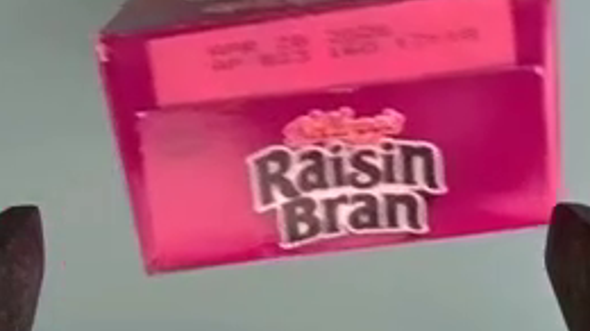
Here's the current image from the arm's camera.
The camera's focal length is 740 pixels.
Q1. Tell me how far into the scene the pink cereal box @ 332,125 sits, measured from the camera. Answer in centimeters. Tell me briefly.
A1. The range from the camera to the pink cereal box @ 332,125 is 11.8 cm.

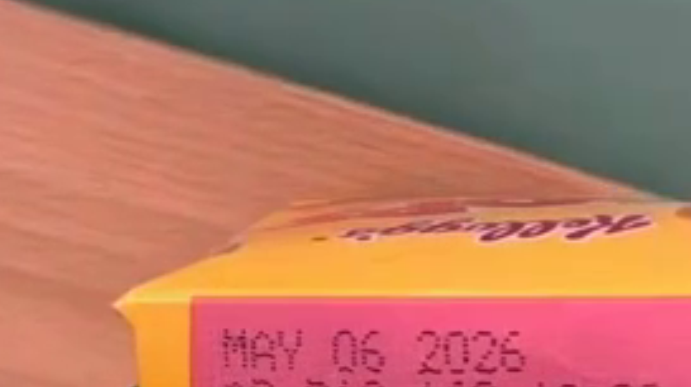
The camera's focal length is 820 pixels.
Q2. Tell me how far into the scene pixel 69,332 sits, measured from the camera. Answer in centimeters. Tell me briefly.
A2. The range from the camera to pixel 69,332 is 20.9 cm.

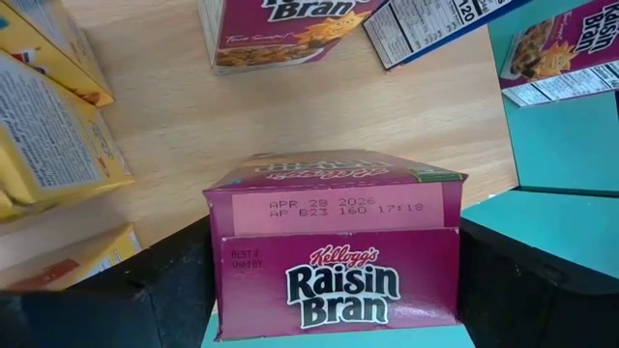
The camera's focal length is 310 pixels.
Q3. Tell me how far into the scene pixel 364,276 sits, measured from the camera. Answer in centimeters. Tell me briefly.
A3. The range from the camera to pixel 364,276 is 8.7 cm.

